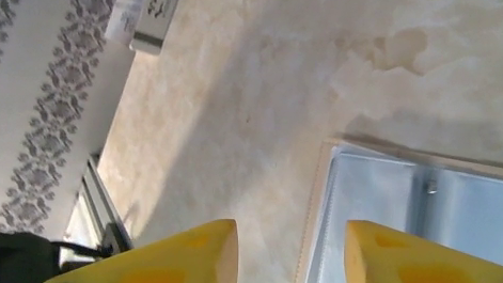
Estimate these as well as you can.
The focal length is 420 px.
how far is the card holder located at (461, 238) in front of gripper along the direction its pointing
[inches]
I'd say 2.7 inches.
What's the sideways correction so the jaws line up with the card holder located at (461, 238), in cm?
About 7.6 centimeters to the right, I think.
